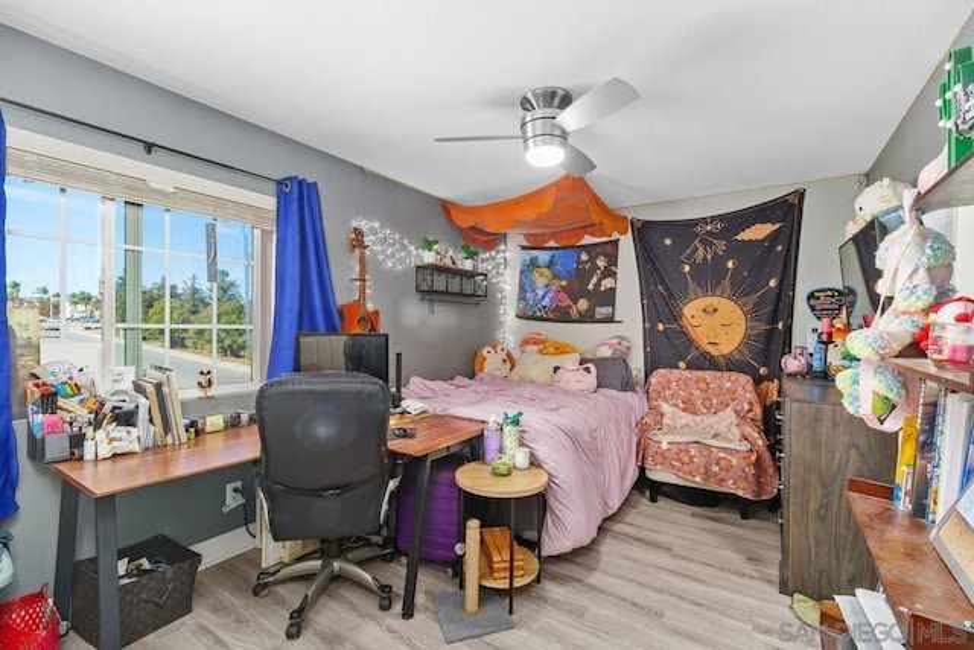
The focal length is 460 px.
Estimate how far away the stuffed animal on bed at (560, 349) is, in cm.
419.5
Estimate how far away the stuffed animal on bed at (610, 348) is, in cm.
396.5
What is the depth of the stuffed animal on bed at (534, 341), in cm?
438.9
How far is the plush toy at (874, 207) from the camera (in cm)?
213.7
